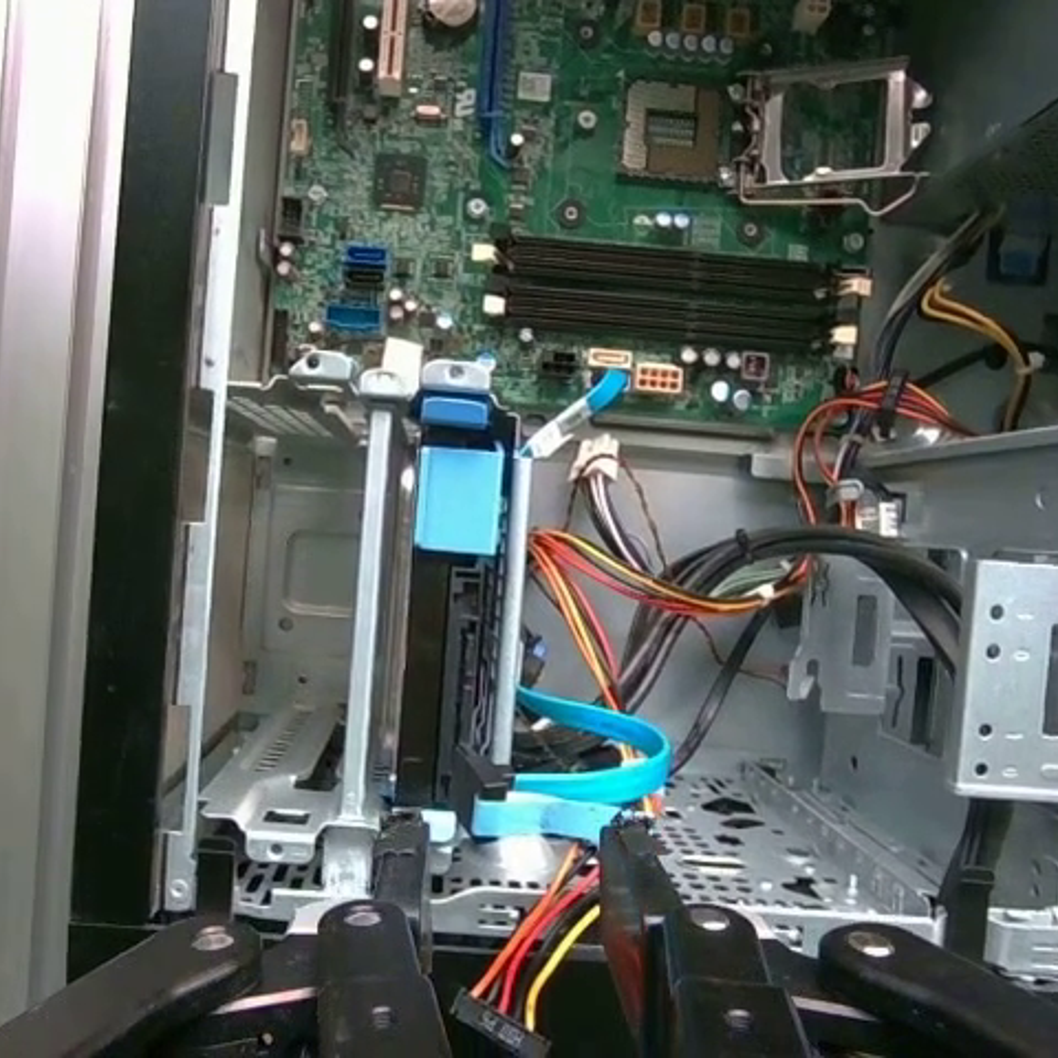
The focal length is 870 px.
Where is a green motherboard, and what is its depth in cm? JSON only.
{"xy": [510, 197], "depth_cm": 36.7}
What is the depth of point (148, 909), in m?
0.209
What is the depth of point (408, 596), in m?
0.229
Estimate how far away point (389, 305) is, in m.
0.365
